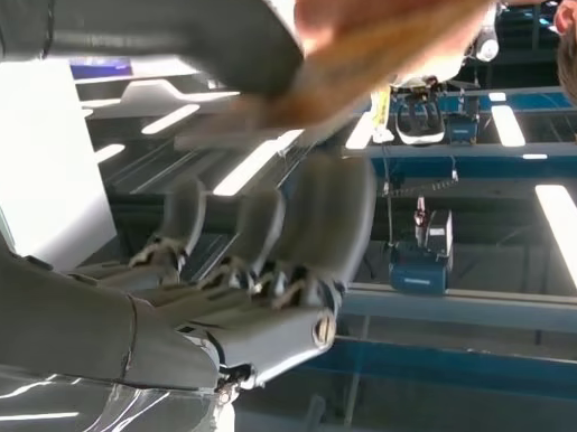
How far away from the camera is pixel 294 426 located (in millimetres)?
2046

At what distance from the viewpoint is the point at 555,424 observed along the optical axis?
6.165 feet

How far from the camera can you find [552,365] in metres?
1.951

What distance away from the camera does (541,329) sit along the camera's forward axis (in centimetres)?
218.7

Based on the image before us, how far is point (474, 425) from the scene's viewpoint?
1.928 meters

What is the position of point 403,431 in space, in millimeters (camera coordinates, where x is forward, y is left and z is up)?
(1956, -464, -869)

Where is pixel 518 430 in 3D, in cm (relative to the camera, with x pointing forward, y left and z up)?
(188.3, -89.3, -83.5)

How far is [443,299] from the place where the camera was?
7.427ft

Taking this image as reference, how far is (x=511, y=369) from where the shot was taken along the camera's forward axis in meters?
2.004

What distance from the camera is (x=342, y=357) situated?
2243 millimetres

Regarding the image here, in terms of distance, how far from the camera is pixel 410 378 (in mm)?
2168
